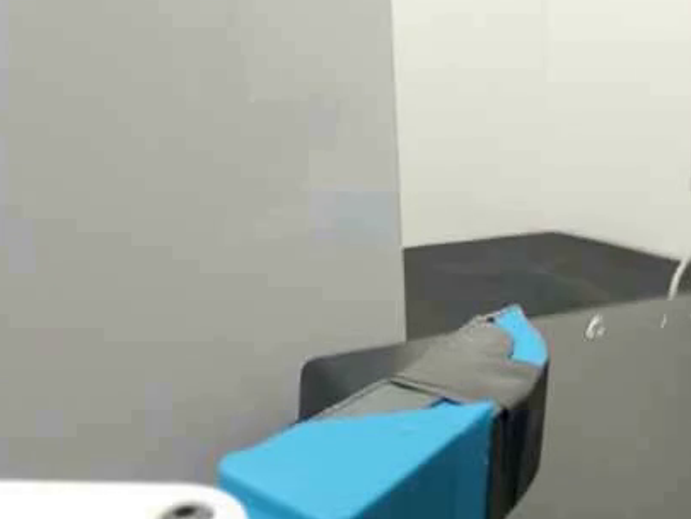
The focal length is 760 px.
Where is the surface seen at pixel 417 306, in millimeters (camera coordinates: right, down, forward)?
(95, 62, 1004)

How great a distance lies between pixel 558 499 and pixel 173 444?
0.742 ft

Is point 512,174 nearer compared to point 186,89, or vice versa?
point 186,89

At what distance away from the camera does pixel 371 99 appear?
434 millimetres

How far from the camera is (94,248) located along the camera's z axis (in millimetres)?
378

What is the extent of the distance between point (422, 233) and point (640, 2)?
535 mm

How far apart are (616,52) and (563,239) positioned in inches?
13.29

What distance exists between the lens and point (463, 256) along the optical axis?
1.278 metres

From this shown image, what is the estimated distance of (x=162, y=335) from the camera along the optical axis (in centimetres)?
40.3

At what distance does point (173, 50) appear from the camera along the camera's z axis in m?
0.377

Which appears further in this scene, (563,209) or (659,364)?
(563,209)

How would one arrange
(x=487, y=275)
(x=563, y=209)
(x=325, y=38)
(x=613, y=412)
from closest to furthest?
1. (x=613, y=412)
2. (x=325, y=38)
3. (x=487, y=275)
4. (x=563, y=209)

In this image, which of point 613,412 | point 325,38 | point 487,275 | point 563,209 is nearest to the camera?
point 613,412

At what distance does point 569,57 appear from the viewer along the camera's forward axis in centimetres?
133.6

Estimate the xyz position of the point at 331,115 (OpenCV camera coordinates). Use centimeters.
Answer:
(-0.7, -8.0, 42.4)

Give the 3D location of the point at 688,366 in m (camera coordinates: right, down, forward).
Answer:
(0.174, 0.054, 0.377)

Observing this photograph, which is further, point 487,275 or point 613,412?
point 487,275

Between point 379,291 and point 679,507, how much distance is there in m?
0.239

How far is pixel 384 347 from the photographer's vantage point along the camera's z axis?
43.1 centimetres

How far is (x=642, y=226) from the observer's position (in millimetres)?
1252

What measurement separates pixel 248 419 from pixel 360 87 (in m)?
0.197

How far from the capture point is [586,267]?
45.43 inches

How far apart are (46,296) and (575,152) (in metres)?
1.155
